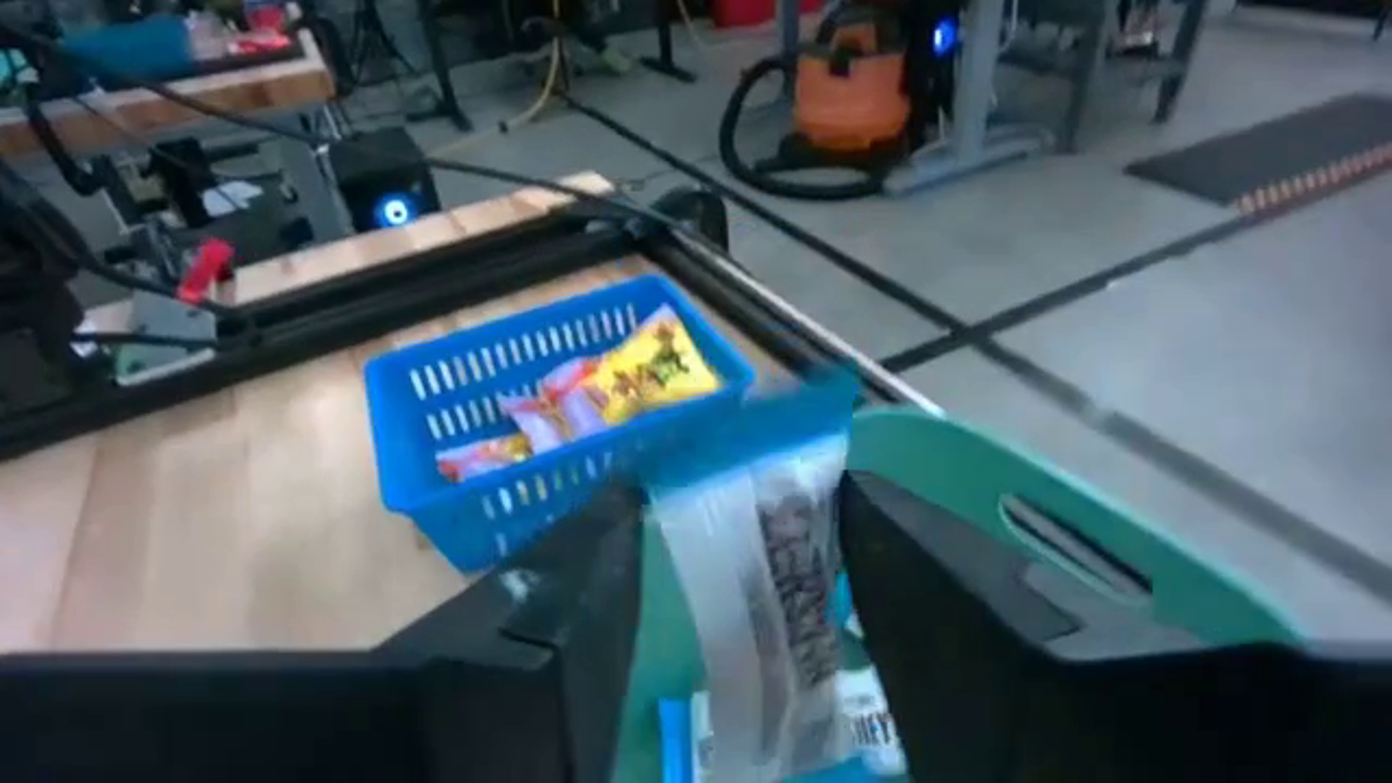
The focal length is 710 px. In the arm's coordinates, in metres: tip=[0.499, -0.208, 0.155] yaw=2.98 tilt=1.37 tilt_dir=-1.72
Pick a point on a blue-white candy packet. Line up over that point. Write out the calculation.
Blue-white candy packet: pixel (777, 586)
Going straight down, the gripper lands at: (760, 508)
Offset right in the image ≈ 0.001 m
Offset up in the image ≈ -0.007 m
Image right, in the arm's axes = (cos(yaw), sin(yaw)) = (cos(2.98), sin(2.98)) = (-0.987, 0.161)
Image up, in the arm's axes = (-sin(yaw), cos(yaw)) = (-0.161, -0.987)
Move = offset right · image right + offset up · image up = 0.001 · (-0.987, 0.161) + (-0.007) · (-0.161, -0.987) = (0.000, 0.007) m
New position = tip + move = (0.499, -0.208) + (0.000, 0.007) = (0.499, -0.201) m
Length of the move = √(0.000² + 0.007²) = 0.007 m
Lined up before moving (within 0.02 m)? 0.007 < 0.02, so yes
